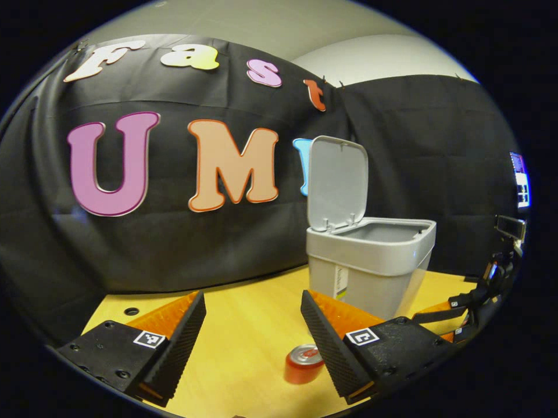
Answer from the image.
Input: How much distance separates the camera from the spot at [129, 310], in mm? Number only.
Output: 327
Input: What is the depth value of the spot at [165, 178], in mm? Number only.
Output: 424
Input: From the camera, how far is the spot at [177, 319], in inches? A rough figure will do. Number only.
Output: 3
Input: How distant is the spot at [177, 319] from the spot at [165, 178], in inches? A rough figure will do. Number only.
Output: 18
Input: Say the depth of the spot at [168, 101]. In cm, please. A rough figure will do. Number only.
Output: 40
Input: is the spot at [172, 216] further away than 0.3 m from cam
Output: yep
